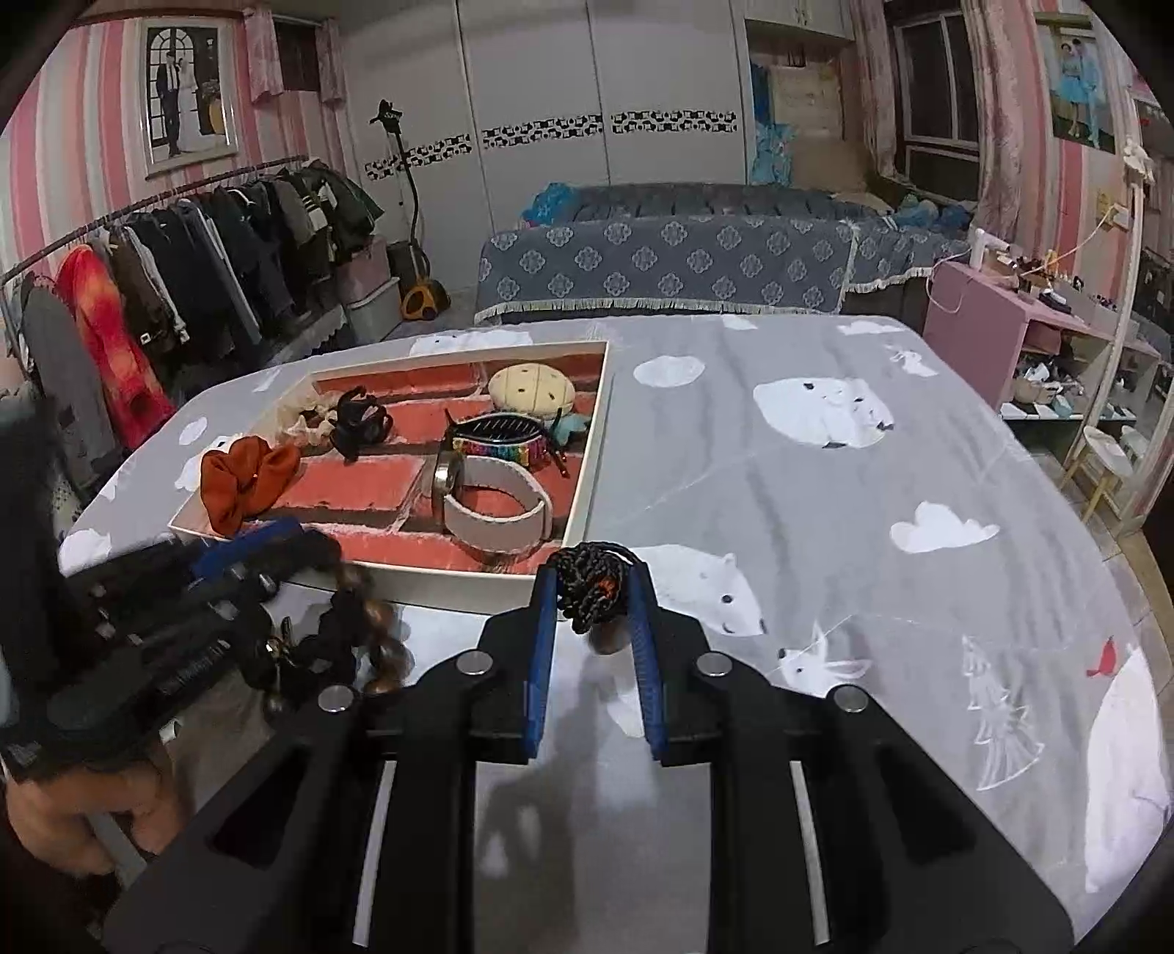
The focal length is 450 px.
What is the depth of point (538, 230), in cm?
130.0
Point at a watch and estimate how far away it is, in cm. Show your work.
Location: (491, 534)
Edges: (431, 496), (552, 514)
Size in pixels = √((552 - 431)² + (514 - 496)²) = 122 px
True size ≈ 6.6 cm
Distance = focal length · true size / size in pixels = 450 · 6.6 / 122 = 24.3 cm
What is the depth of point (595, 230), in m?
1.28
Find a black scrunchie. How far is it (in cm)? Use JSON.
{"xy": [365, 422], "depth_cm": 32.4}
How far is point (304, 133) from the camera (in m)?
2.03
